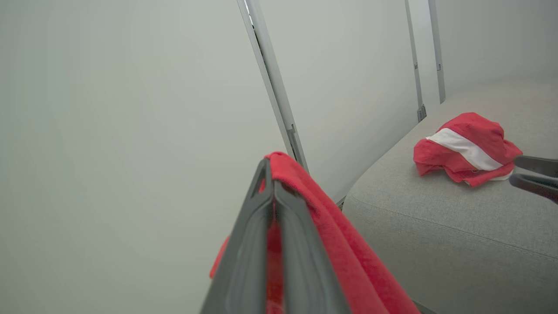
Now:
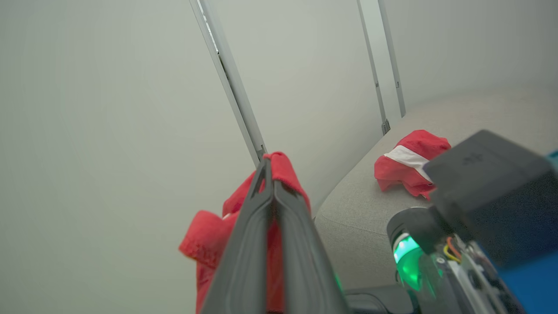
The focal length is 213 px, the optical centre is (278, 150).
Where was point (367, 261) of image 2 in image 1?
[399, 244]
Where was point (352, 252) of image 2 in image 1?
[384, 235]
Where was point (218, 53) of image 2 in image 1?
[253, 27]
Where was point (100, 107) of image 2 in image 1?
[144, 78]
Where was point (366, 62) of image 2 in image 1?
[406, 42]
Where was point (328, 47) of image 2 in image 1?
[365, 24]
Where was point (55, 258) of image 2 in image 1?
[103, 217]
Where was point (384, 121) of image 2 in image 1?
[420, 106]
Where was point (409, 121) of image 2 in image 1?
[451, 106]
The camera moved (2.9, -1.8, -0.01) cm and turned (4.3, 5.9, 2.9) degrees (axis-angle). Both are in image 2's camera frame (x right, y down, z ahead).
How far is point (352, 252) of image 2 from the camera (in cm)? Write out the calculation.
Same point in image 1: (384, 235)
Lens distortion: small
Without the rotation = (384, 235) rotated by (-4.3, -5.9, -2.9) degrees = (365, 245)
Parallax in x = 365 - 352 = 13 px
Pixels from centre = 365 - 278 = 87 px
Depth = (focal length × move right - pixels from centre × move ahead) / parallax = (213 × 2.9 - 87 × (-0.01)) / 13 = (617.7 - (-0.87)) / 13 = 618.57 / 13 = 47.6 cm
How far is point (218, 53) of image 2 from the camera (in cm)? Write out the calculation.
Same point in image 1: (253, 27)
Lens distortion: small
Without the rotation = (253, 27) rotated by (-4.3, -5.9, -2.9) degrees = (226, 47)
Parallax in x = 226 - 218 = 8 px, too small to triangulate
Depth ≈ 66.8 cm
